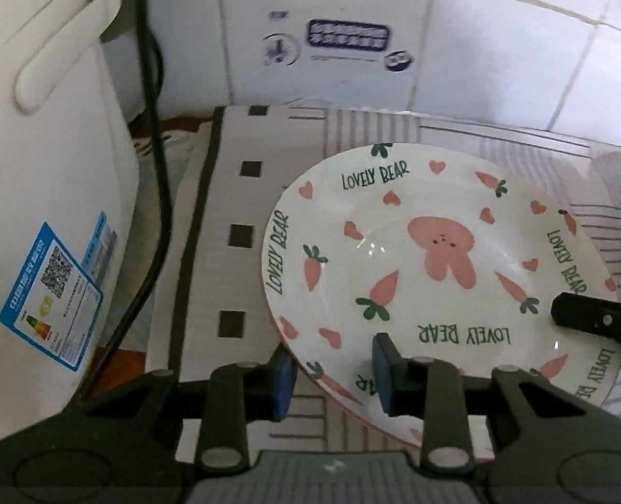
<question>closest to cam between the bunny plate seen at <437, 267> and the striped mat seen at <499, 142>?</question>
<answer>The bunny plate</answer>
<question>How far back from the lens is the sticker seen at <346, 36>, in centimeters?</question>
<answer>About 26.0 cm</answer>
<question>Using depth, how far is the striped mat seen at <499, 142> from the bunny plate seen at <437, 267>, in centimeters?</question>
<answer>About 17.2 cm</answer>
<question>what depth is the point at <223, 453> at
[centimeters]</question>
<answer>About 6.3 cm</answer>
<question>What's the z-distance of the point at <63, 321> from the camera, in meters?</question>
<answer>About 0.152 m</answer>
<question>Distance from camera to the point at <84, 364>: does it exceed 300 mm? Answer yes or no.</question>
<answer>No</answer>
